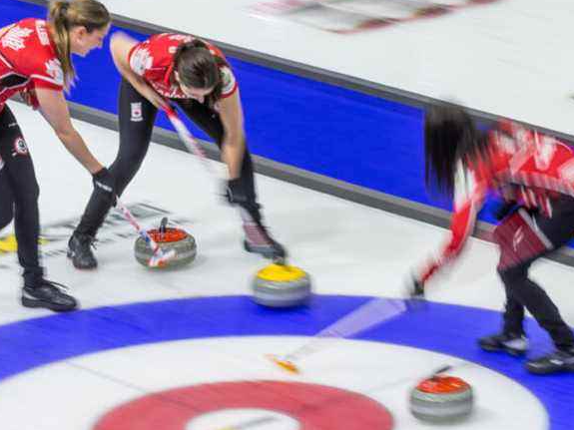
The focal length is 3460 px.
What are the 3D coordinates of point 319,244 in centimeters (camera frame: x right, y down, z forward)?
(16, 14, 1674)

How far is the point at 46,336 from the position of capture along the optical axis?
47.1ft

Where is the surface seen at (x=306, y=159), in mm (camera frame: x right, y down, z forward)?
(107, -298, 18471)

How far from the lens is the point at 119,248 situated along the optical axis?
16446 millimetres

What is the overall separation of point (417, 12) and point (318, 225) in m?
4.69

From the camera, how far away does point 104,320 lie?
14.8 metres

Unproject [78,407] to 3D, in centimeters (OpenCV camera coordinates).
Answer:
(-79, 73, 1311)

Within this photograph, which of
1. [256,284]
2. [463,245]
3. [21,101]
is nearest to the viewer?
[463,245]

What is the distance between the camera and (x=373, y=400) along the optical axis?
13252mm

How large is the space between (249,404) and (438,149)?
52.3 inches

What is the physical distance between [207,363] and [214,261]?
2.33 m

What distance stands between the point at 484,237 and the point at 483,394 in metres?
3.63

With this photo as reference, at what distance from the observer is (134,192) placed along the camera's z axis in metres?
18.1

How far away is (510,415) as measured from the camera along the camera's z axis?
12984 mm

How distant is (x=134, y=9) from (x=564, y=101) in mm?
3656

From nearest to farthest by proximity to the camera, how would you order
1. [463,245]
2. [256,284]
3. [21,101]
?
1. [463,245]
2. [256,284]
3. [21,101]

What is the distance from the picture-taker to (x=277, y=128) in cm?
1869

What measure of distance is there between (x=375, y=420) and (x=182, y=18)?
27.2ft

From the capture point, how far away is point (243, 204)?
52.0 feet

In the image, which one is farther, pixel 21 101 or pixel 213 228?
pixel 21 101

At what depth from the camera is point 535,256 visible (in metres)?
13.3

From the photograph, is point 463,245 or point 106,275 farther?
point 106,275

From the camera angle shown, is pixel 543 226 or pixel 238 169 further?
pixel 238 169
